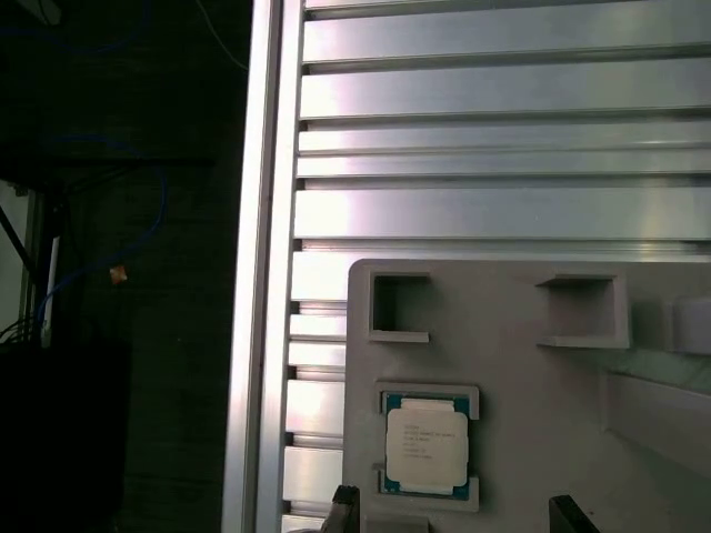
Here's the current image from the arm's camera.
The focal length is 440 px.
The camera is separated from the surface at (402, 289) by 0.258 metres.
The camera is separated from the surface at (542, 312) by 0.254 metres.
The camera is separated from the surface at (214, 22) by 1.204 metres.
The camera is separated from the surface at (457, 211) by 0.263 metres.
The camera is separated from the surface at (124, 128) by 1.201 metres.
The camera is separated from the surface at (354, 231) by 0.267 metres.
